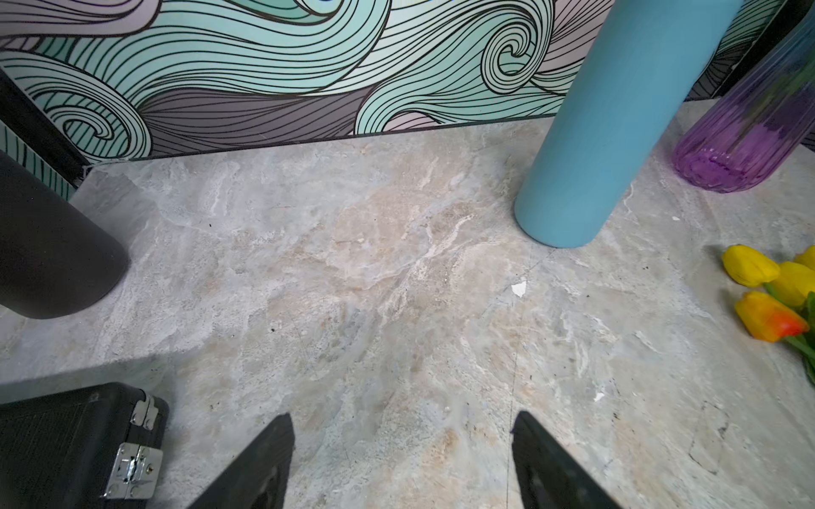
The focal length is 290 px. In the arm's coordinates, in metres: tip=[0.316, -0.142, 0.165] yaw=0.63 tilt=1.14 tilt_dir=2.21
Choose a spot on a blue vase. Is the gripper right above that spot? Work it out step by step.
Blue vase: pixel (652, 50)
Where the gripper would land: (404, 467)
Gap right in the picture ≈ 0.166 m
Gap up in the picture ≈ 0.200 m
Picture right, in the arm's axes = (cos(yaw), sin(yaw)) = (cos(0.63), sin(0.63)) = (0.808, 0.589)
Picture up, in the arm's axes = (-sin(yaw), cos(yaw)) = (-0.589, 0.808)
Move = gap right · picture right + gap up · picture up = 0.166 · (0.808, 0.589) + 0.200 · (-0.589, 0.808) = (0.016, 0.259) m
New position = tip + move = (0.316, -0.142) + (0.016, 0.259) = (0.332, 0.117) m
Length of the move = √(0.016² + 0.259²) = 0.259 m
Lined up (within 0.02 m)? 0.259 ≥ 0.02, so no
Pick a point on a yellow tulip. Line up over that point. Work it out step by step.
Yellow tulip: pixel (740, 258)
Where the gripper would land: (404, 467)
Gap right in the picture ≈ 0.367 m
Gap up in the picture ≈ 0.174 m
Picture right, in the arm's axes = (cos(yaw), sin(yaw)) = (cos(0.63), sin(0.63)) = (0.808, 0.589)
Picture up, in the arm's axes = (-sin(yaw), cos(yaw)) = (-0.589, 0.808)
Move = gap right · picture right + gap up · picture up = 0.367 · (0.808, 0.589) + 0.174 · (-0.589, 0.808) = (0.194, 0.357) m
New position = tip + move = (0.316, -0.142) + (0.194, 0.357) = (0.510, 0.215) m
Length of the move = √(0.194² + 0.357²) = 0.406 m
Lined up to begin with (within 0.02 m)? 0.406 ≥ 0.02, so no
